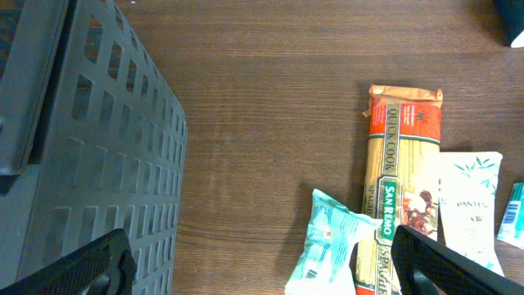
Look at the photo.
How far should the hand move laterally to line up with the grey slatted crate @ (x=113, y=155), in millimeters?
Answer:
Something like 103 mm to the left.
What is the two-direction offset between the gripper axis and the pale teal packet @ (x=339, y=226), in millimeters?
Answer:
Go 89 mm to the right and 145 mm down.
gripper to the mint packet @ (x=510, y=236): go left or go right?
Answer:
Pretty sure it's right.
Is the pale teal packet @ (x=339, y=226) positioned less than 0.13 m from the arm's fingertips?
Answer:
No.
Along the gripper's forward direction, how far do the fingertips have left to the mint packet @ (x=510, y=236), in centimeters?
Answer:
Something like 17 cm.
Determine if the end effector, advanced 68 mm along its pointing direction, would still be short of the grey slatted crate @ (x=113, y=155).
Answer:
Yes.
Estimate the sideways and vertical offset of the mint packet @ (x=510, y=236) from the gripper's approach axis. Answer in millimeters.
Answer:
The alignment correction needed for the mint packet @ (x=510, y=236) in the gripper's own frame is 297 mm to the right and 161 mm down.
